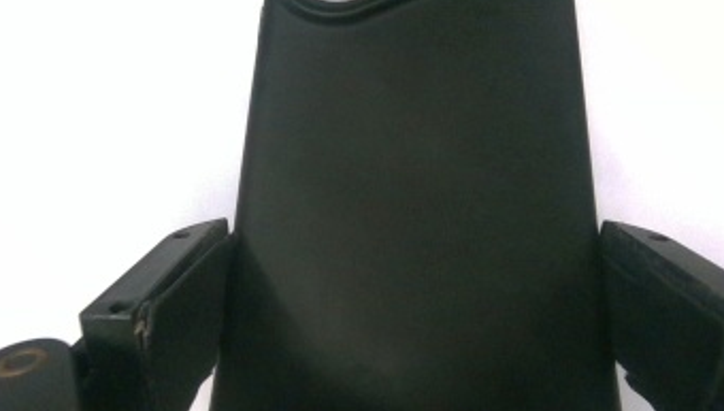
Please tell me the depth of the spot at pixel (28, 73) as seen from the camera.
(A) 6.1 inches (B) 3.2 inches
A
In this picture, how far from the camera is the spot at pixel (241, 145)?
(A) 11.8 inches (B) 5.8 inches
B
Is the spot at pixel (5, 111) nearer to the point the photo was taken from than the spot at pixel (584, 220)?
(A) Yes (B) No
B
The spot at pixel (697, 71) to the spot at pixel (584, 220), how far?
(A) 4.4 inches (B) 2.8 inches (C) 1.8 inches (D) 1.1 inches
A
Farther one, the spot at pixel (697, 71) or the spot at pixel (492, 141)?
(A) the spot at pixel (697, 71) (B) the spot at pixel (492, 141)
A
